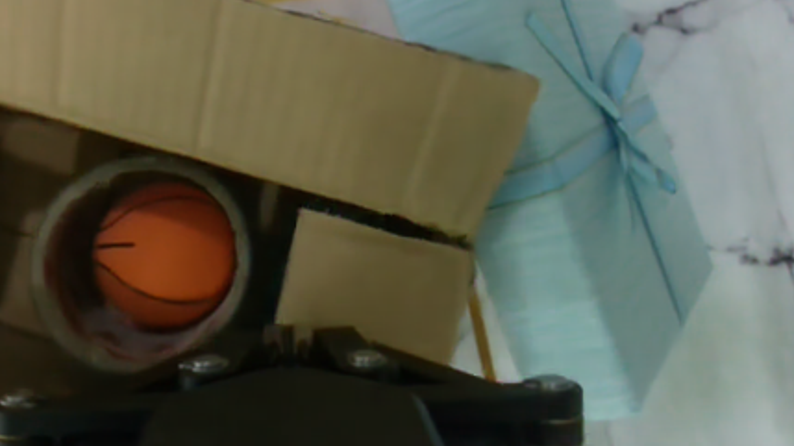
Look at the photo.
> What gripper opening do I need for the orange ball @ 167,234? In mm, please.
55 mm.
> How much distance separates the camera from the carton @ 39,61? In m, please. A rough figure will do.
0.24 m.
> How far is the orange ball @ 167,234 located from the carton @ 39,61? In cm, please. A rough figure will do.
11 cm.
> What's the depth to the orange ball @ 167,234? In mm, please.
335 mm.
